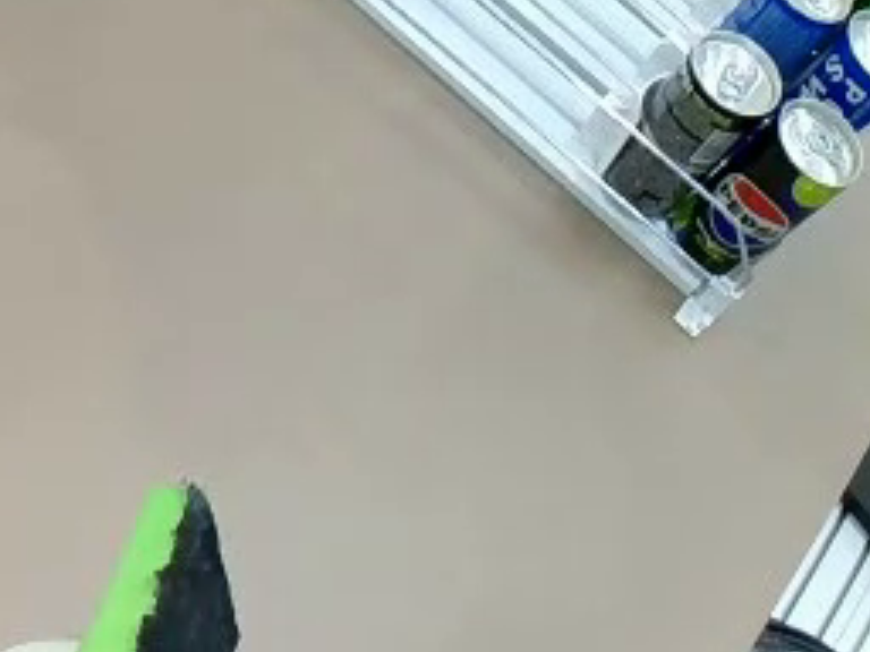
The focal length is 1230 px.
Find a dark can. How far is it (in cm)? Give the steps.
Location: (715, 100)
Opposite edges: (653, 84), (723, 157)
Apparent size = sqrt((723 - 653)^2 + (157 - 84)^2) = 101 px
Physical size ≈ 5.3 cm
Distance = focal length * physical size / apparent size = 1230 * 5.3 / 101 = 64.5 cm
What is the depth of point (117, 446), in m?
0.534
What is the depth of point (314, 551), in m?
0.541
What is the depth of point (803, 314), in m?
0.711
